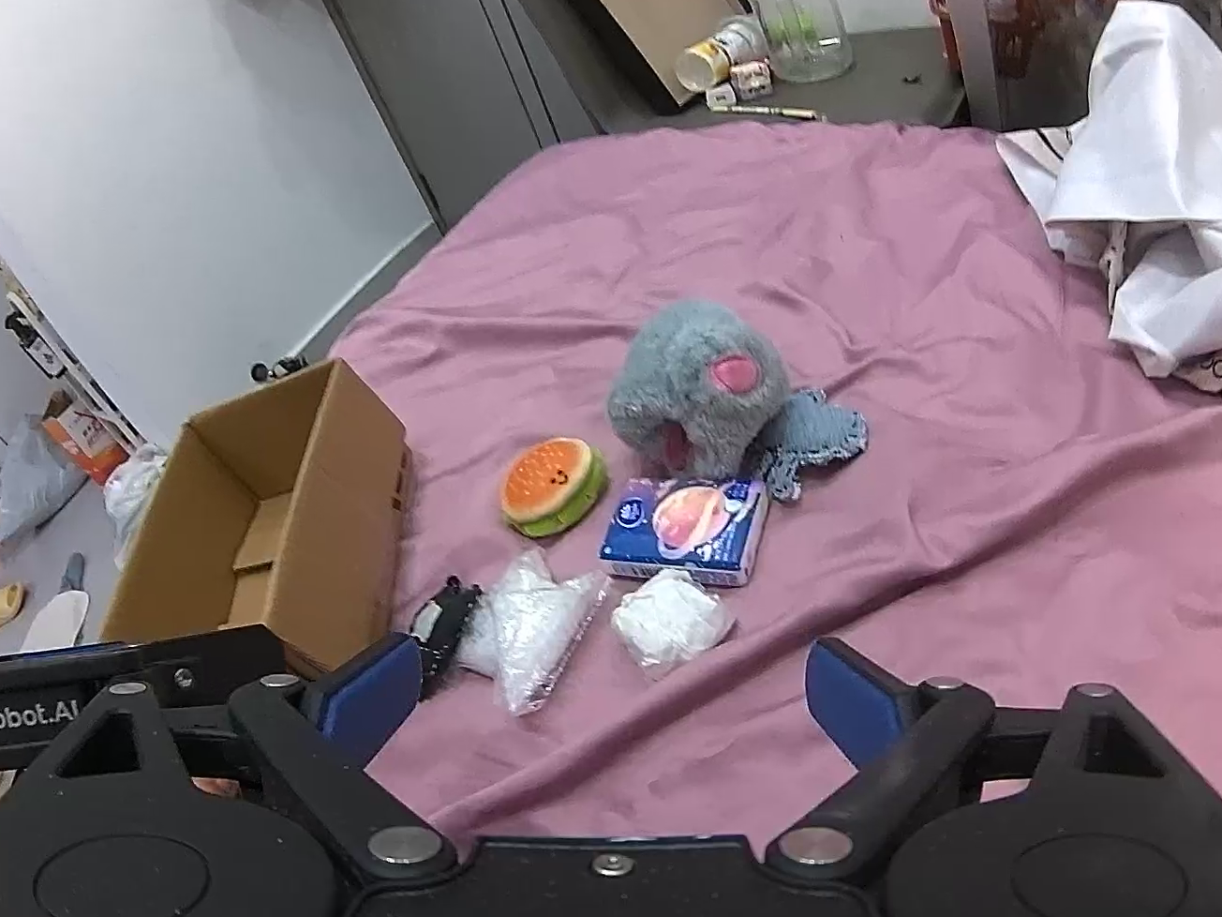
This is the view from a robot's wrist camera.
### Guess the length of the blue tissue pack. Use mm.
71

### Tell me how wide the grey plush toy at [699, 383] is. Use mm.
75

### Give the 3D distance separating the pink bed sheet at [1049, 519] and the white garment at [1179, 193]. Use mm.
213

